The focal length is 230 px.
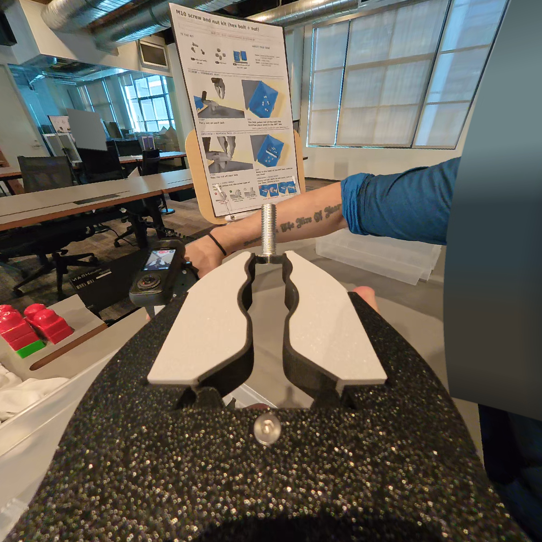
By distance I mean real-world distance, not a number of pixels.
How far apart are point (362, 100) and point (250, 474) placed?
234.02 inches

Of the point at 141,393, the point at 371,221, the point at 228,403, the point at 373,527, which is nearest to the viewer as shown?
the point at 373,527

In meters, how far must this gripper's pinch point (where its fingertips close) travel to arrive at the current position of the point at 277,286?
0.41

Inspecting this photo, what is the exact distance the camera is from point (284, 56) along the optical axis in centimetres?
60.6

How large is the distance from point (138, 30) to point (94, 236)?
4.11 meters

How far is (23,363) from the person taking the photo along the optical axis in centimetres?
37.4

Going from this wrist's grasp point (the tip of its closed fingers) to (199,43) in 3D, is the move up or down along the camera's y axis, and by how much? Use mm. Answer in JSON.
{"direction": "up", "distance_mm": 502}

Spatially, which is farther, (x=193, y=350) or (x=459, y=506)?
(x=193, y=350)

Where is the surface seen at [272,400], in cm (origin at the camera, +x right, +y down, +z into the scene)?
(0.2, 18.0, 31.6)

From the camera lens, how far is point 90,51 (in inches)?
187.04

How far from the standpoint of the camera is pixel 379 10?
3.86m

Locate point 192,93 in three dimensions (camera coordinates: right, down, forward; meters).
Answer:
(-0.182, -0.413, 0.527)

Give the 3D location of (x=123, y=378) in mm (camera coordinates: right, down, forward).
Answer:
(-40, 29, 62)

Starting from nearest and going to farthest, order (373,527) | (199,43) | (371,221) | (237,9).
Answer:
(373,527), (371,221), (199,43), (237,9)

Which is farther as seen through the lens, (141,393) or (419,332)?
(419,332)

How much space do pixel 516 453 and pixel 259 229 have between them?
487mm

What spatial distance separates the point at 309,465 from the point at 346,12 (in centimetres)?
566.3

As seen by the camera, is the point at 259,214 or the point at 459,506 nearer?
the point at 459,506

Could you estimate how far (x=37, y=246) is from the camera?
1.70 m

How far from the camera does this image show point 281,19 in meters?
3.91

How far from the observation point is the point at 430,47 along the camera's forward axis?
3.73 meters

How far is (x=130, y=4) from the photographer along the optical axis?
387.8 centimetres

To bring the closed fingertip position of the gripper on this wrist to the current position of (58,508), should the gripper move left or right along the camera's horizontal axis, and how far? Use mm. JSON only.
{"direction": "left", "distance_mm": 37}

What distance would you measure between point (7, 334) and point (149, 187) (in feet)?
5.54

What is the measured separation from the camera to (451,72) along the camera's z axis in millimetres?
3720

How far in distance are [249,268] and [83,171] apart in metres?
3.91

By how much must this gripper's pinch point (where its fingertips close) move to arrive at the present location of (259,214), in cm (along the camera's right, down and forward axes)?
(-2.2, -9.7, 28.3)
